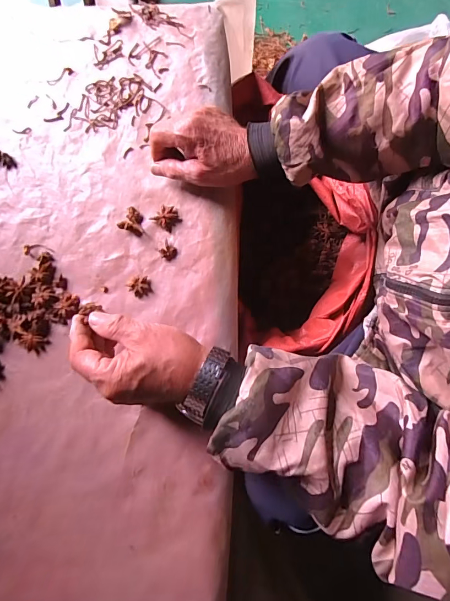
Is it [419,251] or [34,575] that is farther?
[34,575]

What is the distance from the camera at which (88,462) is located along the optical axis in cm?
41.5

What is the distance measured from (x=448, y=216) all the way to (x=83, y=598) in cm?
48.8

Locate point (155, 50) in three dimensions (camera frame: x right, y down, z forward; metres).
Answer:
(-0.092, -0.331, 0.441)

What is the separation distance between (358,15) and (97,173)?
1.044m

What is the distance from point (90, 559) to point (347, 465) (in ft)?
0.885

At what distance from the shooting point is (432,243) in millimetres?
300

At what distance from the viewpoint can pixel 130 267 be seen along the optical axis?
0.430 m

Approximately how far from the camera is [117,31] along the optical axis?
17.66 inches

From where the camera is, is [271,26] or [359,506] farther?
[271,26]

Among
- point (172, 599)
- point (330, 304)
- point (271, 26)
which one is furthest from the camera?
point (271, 26)

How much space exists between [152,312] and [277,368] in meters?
0.164

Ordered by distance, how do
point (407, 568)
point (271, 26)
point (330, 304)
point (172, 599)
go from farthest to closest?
point (271, 26) > point (330, 304) > point (172, 599) > point (407, 568)

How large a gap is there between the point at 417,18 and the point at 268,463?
129.1cm

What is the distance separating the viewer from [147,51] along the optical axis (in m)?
0.440

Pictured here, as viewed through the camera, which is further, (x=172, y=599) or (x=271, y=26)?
(x=271, y=26)

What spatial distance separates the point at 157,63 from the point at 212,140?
6.81 inches

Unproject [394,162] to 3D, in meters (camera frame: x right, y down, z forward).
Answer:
(0.184, -0.151, 0.352)

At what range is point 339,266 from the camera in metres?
0.551

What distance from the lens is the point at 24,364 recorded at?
433 millimetres

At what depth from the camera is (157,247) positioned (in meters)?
0.424

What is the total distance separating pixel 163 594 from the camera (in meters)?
0.400

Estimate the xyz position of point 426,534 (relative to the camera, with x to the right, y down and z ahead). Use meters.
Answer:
(0.149, 0.167, 0.275)
